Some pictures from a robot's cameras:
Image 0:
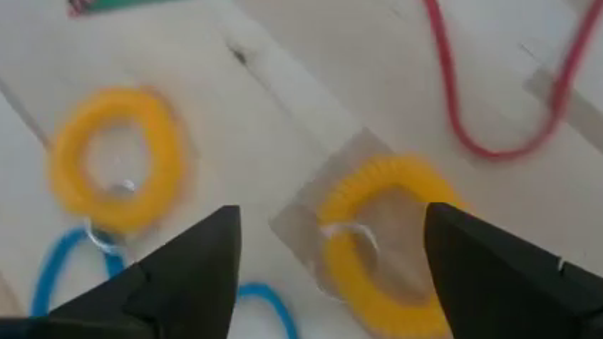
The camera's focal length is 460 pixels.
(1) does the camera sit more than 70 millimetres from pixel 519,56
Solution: Yes.
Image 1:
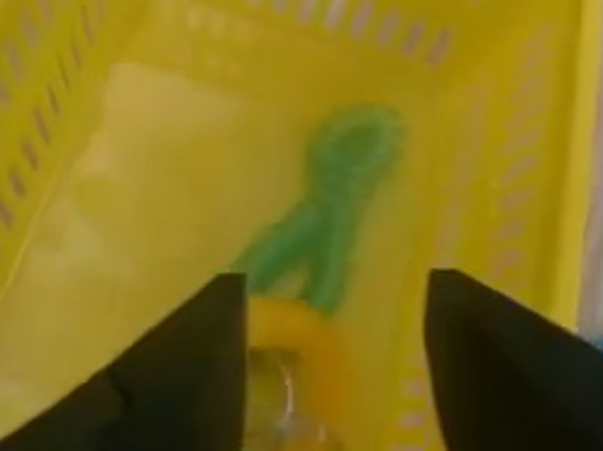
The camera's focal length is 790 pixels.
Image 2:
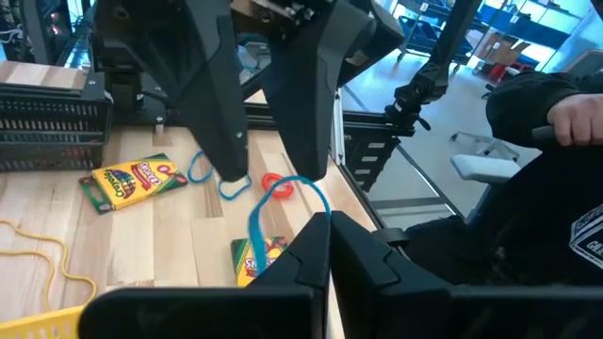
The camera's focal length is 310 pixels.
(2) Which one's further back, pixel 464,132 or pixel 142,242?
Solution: Pixel 464,132.
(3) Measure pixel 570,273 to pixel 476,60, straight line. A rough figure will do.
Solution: About 5170 millimetres.
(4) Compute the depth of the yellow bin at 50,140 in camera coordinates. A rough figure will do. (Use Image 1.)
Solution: About 173 millimetres.
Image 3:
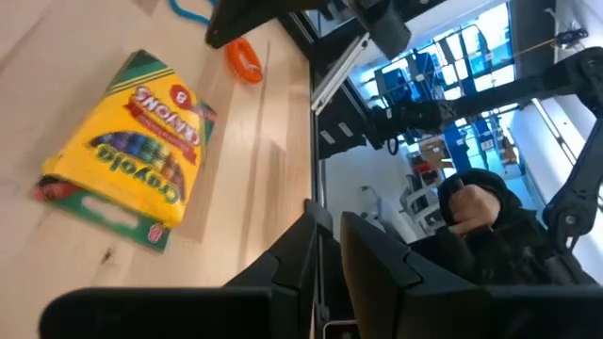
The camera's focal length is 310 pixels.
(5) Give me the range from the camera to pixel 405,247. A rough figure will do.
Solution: About 77 millimetres.
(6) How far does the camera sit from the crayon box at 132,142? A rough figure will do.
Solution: About 171 millimetres.
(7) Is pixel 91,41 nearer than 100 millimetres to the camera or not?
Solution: No.
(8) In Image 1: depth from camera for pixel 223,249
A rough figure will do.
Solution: About 184 millimetres.
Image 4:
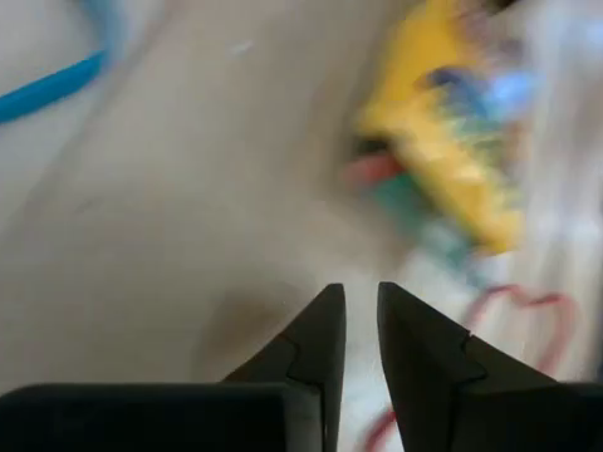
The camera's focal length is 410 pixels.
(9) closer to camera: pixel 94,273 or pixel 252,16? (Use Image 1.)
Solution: Pixel 94,273.
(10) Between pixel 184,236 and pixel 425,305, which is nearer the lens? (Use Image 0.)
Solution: Pixel 184,236.
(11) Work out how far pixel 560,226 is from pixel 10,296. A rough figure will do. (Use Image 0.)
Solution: About 191 millimetres.
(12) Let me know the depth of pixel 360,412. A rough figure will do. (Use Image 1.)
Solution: About 177 millimetres.
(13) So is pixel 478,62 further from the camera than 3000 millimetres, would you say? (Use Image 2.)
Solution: Yes.
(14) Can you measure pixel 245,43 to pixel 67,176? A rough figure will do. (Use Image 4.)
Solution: About 53 millimetres.
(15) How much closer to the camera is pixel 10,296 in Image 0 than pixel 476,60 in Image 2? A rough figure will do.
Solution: 4649 millimetres.
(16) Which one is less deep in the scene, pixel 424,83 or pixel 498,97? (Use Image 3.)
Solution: Pixel 498,97.
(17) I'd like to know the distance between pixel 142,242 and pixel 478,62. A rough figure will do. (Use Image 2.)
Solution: About 5678 millimetres.
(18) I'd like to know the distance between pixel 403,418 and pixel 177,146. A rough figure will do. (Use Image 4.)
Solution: About 77 millimetres.
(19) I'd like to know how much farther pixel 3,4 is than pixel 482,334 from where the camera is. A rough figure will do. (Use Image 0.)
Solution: About 100 millimetres.
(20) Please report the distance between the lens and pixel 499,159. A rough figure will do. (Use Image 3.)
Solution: About 4262 millimetres.
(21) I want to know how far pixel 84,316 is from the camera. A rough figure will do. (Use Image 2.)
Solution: About 35 millimetres.
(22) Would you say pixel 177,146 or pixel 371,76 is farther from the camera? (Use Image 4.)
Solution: Pixel 371,76.
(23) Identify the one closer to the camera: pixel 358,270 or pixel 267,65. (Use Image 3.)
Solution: Pixel 358,270.
